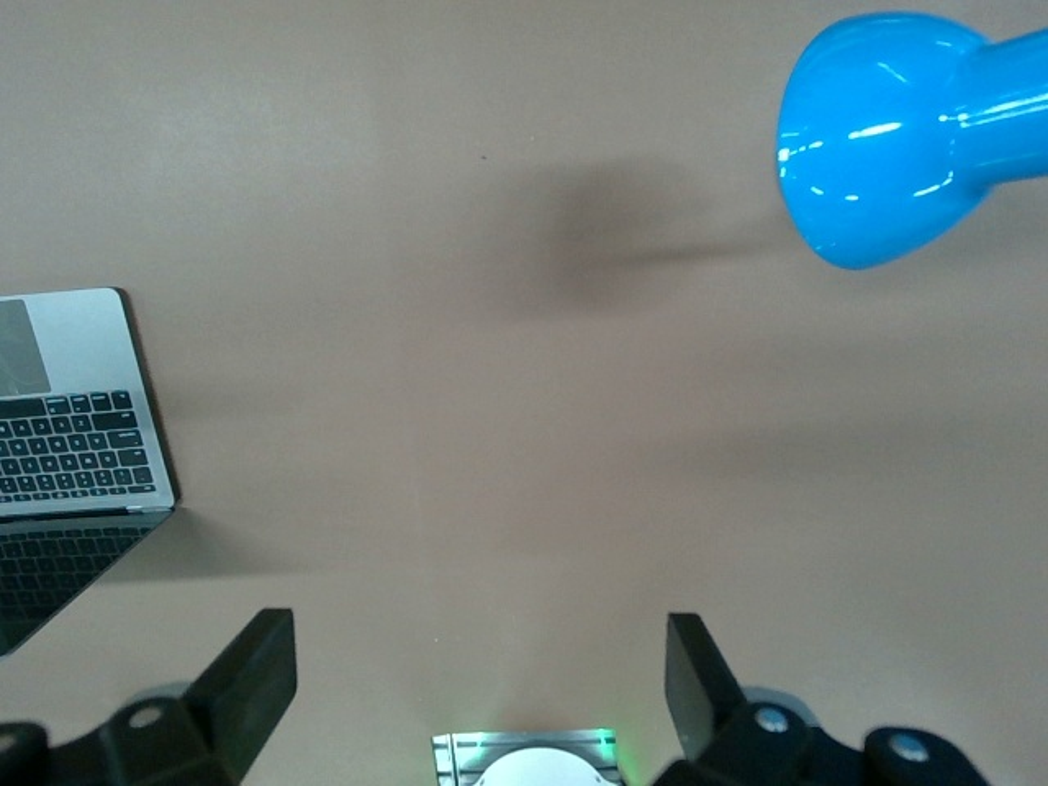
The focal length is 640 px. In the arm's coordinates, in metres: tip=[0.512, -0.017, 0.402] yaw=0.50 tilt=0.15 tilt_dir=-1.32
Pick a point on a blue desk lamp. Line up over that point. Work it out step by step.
Blue desk lamp: pixel (907, 115)
Going straight down, the gripper lands at: (527, 344)
Offset right in the picture ≈ 0.167 m
Offset up in the picture ≈ 0.143 m
Picture right, in the arm's axes = (cos(yaw), sin(yaw)) = (cos(0.50), sin(0.50)) = (0.878, 0.479)
Picture up, in the arm's axes = (-sin(yaw), cos(yaw)) = (-0.479, 0.878)
Move = offset right × picture right + offset up × picture up = 0.167 × (0.878, 0.479) + 0.143 × (-0.479, 0.878) = (0.078, 0.206) m
New position = tip + move = (0.512, -0.017) + (0.078, 0.206) = (0.590, 0.189) m
Length of the move = √(0.078² + 0.206²) = 0.220 m
Lined up to begin with (within 0.02 m)? 0.220 ≥ 0.02, so no
